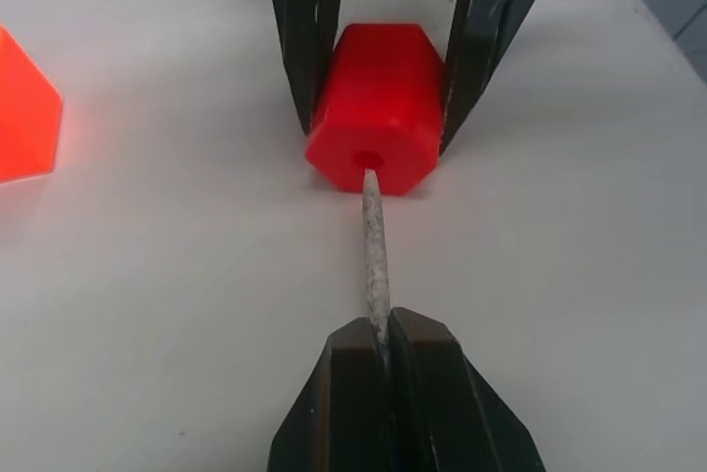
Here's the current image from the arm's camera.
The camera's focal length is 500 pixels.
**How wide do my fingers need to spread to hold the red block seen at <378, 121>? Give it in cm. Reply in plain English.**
The red block seen at <378, 121> is roughly 2.7 cm across.

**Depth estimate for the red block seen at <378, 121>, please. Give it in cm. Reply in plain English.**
The red block seen at <378, 121> appears at a camera distance of 10.2 cm.

